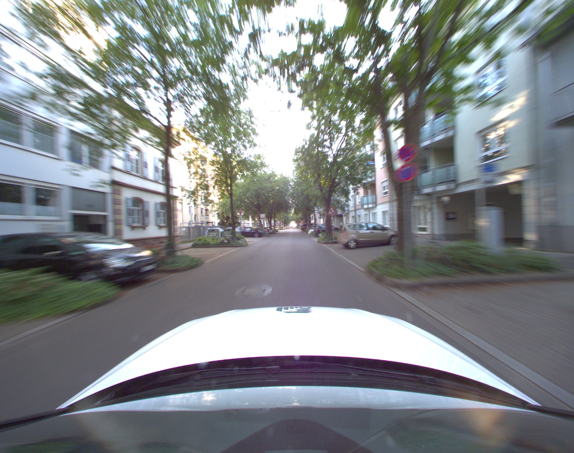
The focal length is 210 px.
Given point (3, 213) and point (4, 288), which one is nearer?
point (4, 288)

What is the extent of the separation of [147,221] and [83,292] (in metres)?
13.1

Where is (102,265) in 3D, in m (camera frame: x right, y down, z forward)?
(-5.00, 1.07, 5.69)

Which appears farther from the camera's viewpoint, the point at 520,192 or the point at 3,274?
the point at 520,192

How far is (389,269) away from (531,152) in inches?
302

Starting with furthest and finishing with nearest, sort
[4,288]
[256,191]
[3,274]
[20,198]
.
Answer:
[256,191], [20,198], [3,274], [4,288]

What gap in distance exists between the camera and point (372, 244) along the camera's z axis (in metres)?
13.1

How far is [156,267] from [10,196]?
10.3 m

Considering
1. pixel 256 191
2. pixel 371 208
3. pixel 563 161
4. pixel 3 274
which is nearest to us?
pixel 3 274

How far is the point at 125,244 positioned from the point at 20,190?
850 centimetres

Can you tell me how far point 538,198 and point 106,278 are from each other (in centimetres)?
1422

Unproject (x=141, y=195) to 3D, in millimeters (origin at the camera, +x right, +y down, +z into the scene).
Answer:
(-10803, -2121, 15534)

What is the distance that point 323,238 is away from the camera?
18502mm

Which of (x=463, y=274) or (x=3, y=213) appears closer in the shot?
(x=463, y=274)

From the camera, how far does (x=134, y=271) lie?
237 inches

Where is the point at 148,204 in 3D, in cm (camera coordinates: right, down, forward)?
(-1077, -155, 1616)

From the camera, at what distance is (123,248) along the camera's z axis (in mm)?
6721

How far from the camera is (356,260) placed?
9150 mm

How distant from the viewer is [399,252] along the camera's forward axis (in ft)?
19.3

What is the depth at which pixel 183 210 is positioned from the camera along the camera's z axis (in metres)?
37.9

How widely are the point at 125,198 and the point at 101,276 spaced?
1064 centimetres

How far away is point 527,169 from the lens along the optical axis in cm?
815

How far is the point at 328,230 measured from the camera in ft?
59.4
